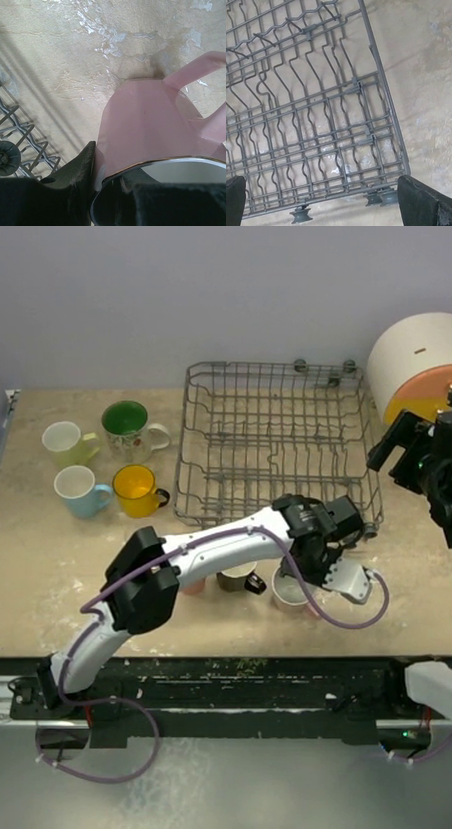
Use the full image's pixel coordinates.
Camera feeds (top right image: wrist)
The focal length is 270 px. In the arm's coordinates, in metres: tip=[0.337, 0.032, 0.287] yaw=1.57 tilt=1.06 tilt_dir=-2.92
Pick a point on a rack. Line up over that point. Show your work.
Rack: at (276, 121)
Going straight down, the gripper lands at: (387, 185)
Offset right in the picture: about -0.191 m
Offset up in the picture: about 0.113 m
Picture right, in the arm's axes = (cos(yaw), sin(yaw)) = (cos(1.57), sin(1.57)) = (0.001, 1.000)
Picture up, in the arm's axes = (-sin(yaw), cos(yaw)) = (-1.000, 0.001)
Move = offset right * picture right + offset up * picture up = -0.191 * (0.001, 1.000) + 0.113 * (-1.000, 0.001) = (-0.113, -0.191) m
Target = tip + move = (0.337, 0.032) + (-0.113, -0.191) = (0.224, -0.159) m
Length of the move = sqrt((-0.113)^2 + (-0.191)^2) = 0.222 m
Lined up before moving (within 0.02 m)? 0.222 >= 0.02, so no
